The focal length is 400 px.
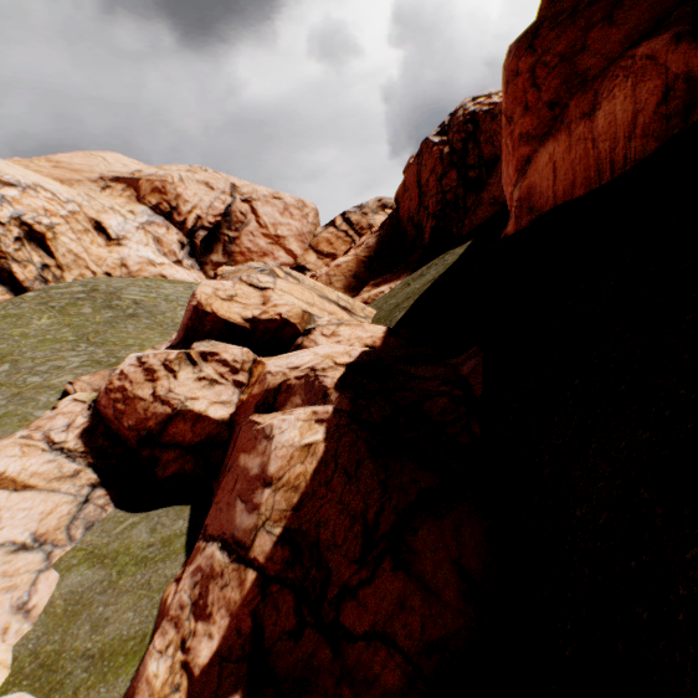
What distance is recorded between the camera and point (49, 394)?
19166 mm

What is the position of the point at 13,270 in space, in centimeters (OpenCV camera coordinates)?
(-2784, -650, 3298)

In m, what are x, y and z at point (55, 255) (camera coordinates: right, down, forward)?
(-27.32, -8.68, 37.04)

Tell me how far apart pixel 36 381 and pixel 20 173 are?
29.1m

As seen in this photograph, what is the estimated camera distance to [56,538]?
11685 millimetres

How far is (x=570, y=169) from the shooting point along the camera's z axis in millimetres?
11858

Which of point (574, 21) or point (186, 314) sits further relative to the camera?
point (186, 314)

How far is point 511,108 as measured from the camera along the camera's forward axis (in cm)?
1382

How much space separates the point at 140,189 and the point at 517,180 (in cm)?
5235

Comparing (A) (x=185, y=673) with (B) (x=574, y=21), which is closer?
(A) (x=185, y=673)

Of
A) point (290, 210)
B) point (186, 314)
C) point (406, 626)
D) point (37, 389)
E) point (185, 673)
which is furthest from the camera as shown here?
point (290, 210)

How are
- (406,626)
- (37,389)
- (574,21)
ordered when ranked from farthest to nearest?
(37,389) > (574,21) > (406,626)

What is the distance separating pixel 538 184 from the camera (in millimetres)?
12983

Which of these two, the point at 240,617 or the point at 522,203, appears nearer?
the point at 240,617

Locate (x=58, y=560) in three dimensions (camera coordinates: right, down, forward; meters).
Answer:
(-8.19, 5.99, 11.13)

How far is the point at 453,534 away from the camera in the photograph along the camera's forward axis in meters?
7.35

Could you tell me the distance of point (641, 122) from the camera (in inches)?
401

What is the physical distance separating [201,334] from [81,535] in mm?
7951

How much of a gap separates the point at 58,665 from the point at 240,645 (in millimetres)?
4574

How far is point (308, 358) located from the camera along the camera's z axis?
13.4 m

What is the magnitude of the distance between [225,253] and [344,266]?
30323 mm

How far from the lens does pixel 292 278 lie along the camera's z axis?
69.7 ft

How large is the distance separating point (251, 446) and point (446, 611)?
603cm
